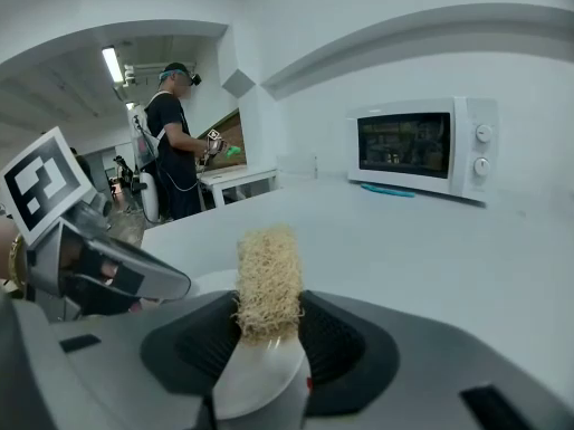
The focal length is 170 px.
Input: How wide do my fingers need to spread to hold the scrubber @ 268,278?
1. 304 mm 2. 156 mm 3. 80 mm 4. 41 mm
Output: 4
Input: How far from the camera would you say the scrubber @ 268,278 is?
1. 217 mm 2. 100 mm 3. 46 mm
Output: 2
